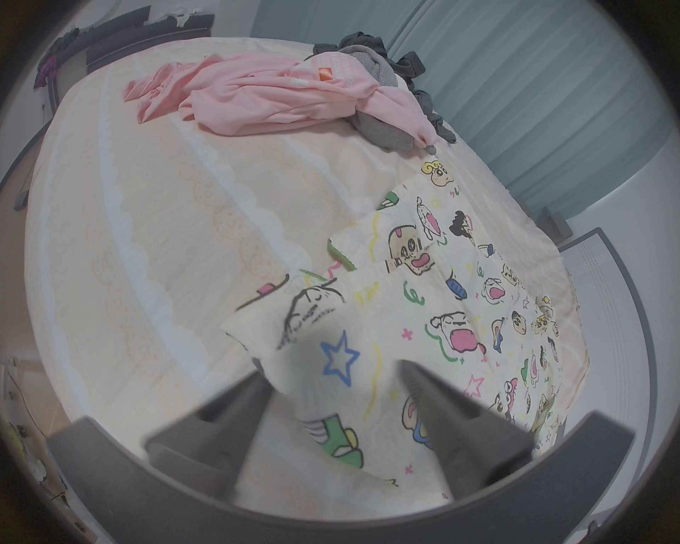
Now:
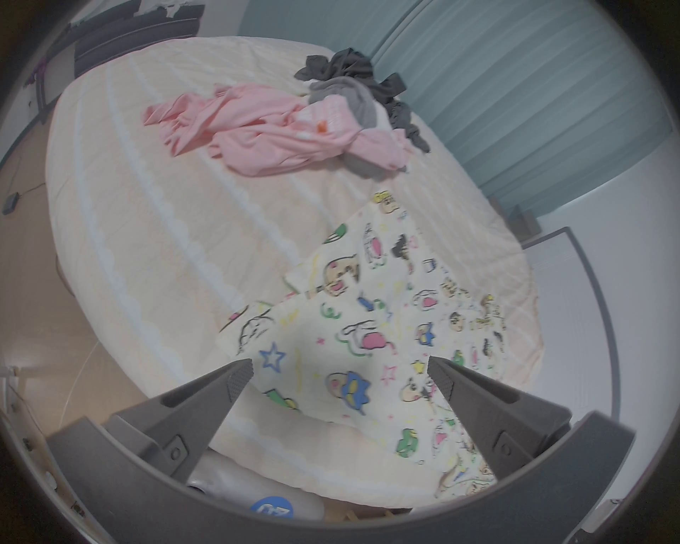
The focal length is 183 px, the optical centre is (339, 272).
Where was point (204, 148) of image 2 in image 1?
[177, 111]
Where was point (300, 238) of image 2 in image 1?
[287, 210]
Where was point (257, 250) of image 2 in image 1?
[209, 226]
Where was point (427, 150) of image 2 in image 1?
[453, 140]
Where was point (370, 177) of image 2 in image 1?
[393, 150]
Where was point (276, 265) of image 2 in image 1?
[237, 249]
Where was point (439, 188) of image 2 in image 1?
[471, 179]
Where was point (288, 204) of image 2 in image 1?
[275, 166]
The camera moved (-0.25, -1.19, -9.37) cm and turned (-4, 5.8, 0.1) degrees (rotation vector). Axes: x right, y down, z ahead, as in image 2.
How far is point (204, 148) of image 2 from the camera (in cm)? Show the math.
Match in image 1: (177, 111)
Lens distortion: too large to triangulate
Depth by eye: about 17.5 cm
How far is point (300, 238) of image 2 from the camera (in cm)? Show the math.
Match in image 1: (287, 210)
Lens distortion: small
Corrected for the turn = (287, 210) rotated by (4, -5.8, -0.1) degrees = (264, 193)
Shift in y = 193 - 238 = -45 px
Pixels from centre = 193 - 272 = -79 px
Depth = (focal length * move down - pixels from centre * move ahead) / shift = (183 * (-1.19) - (-79) * (-9.37)) / (-45) = (-217.77 - 740.23) / (-45) = -958 / (-45) = 21.3 cm
